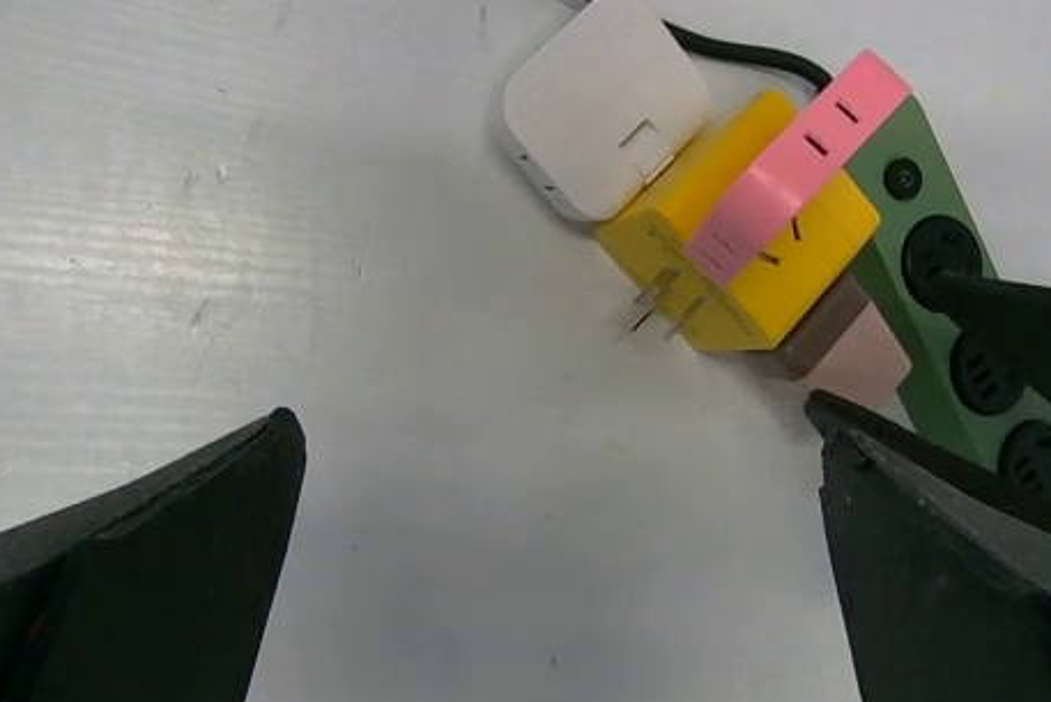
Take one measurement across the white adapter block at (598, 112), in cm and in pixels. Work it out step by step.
Actual size ≈ 6.7 cm
Endpoints: (529, 177), (676, 41)
Apparent size = √((676 - 529)² + (177 - 41)²) = 200 px
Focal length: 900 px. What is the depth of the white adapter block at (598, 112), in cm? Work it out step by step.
Depth = focal length · actual size / apparent size = 900 · 6.7 / 200 = 30.1 cm
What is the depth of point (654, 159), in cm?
30.0
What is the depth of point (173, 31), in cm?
27.5
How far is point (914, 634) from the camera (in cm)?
10.6
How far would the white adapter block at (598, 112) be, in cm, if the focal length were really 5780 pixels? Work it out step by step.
Depth = focal length · actual size / apparent size = 5780 · 6.7 / 200 = 193.6 cm
